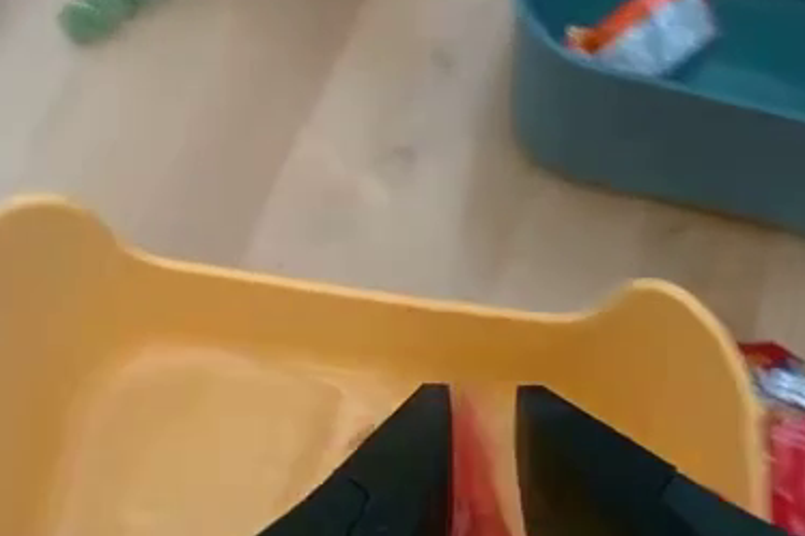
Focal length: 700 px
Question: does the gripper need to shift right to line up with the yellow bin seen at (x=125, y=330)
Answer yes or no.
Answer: No.

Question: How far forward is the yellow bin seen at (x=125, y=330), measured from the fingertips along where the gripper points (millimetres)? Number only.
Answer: 113

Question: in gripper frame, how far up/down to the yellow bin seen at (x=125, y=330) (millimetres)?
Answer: down: 33

